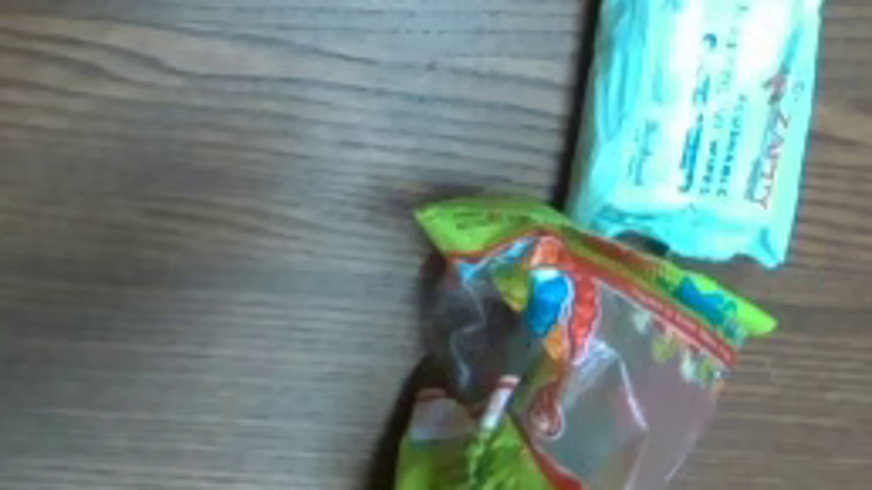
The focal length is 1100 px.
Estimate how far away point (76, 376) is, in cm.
33.7
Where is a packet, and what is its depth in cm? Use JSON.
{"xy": [687, 167], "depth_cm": 34.1}
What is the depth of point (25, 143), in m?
0.330
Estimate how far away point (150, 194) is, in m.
0.339
